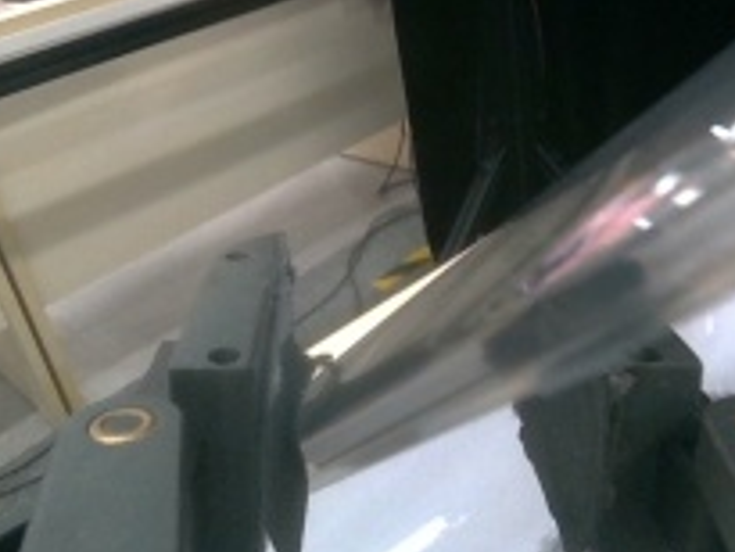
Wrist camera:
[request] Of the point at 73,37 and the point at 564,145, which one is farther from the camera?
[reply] The point at 564,145 lies farther out.
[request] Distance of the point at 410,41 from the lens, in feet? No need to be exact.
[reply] The point at 410,41 sits about 4 feet away.
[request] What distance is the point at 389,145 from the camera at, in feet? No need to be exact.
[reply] Roughly 7 feet from the viewpoint.
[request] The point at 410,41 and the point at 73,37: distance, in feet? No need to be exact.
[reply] Just about 2 feet.
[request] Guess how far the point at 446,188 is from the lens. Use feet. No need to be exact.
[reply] Around 5 feet.
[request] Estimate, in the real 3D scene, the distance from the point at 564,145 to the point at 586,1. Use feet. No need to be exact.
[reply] About 1 foot.
